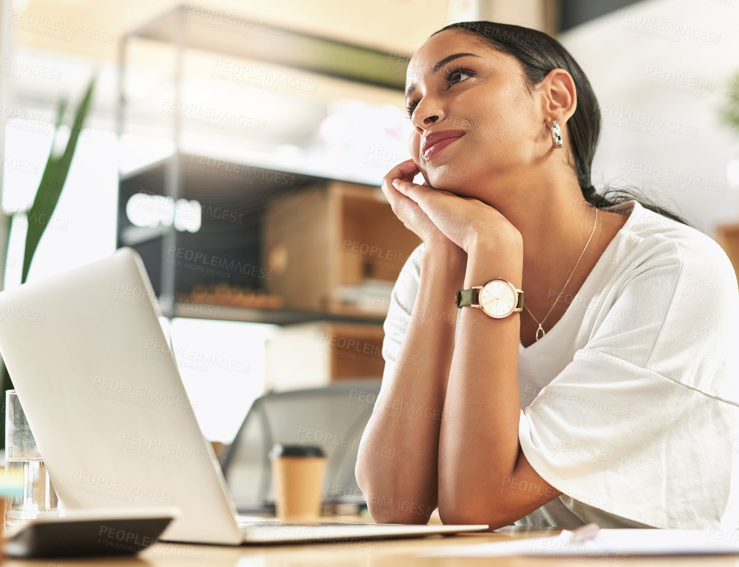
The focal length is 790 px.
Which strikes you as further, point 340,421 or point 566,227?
point 340,421

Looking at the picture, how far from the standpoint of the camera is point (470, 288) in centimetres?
108

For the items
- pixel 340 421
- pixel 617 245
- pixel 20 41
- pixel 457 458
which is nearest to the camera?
pixel 457 458

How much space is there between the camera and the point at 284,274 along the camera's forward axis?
11.9 feet

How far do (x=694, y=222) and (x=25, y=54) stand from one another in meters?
2.58

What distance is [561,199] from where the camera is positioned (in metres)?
1.31

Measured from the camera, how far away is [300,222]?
363cm

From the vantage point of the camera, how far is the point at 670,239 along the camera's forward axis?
111cm

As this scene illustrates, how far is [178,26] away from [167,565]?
9.59 feet

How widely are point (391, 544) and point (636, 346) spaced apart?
45 centimetres

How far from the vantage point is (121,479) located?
0.67 m

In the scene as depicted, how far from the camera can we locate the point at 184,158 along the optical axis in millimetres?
3215

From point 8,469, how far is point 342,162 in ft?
9.47

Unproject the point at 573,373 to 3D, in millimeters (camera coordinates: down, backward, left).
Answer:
(113, -997, -257)

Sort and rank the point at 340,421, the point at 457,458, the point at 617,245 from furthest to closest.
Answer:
the point at 340,421
the point at 617,245
the point at 457,458

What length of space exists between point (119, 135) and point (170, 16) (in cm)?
52

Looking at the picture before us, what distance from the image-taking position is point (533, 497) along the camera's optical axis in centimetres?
96

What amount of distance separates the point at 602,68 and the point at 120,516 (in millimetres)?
3526

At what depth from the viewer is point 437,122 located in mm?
1249

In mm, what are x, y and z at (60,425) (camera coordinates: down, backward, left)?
(133, -742, 290)

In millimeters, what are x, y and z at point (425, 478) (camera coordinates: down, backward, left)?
(272, -1103, -78)

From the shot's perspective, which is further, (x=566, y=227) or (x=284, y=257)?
(x=284, y=257)

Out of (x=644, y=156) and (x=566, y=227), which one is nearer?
(x=566, y=227)
